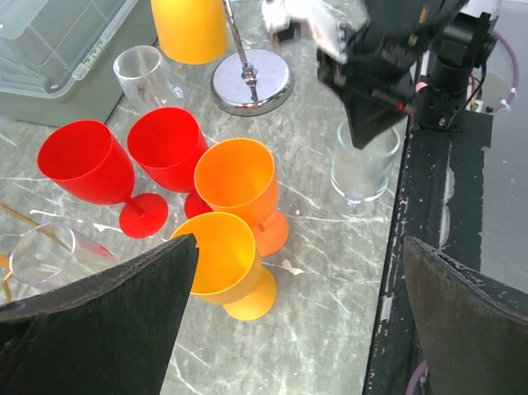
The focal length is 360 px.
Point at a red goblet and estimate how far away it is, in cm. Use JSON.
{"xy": [83, 162], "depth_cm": 43.9}
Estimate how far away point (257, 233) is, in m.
0.509
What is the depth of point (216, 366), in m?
0.442
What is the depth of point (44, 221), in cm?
54.9
